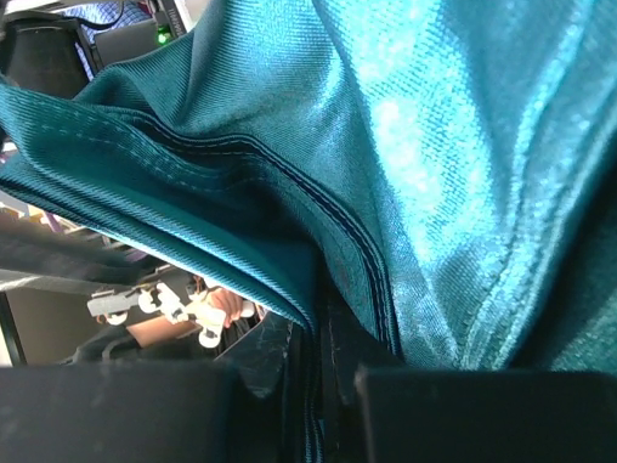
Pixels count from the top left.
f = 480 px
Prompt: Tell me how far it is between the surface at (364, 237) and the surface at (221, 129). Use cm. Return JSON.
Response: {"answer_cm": 4.7}

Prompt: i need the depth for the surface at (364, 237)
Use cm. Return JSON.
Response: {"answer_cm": 11.2}

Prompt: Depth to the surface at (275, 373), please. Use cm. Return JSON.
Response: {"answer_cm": 7.7}

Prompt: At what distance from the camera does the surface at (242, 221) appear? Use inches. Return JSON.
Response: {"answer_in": 5.3}

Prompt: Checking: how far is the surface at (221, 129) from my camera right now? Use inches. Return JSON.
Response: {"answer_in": 4.9}

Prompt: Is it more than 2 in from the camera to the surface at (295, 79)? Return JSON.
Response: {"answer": true}

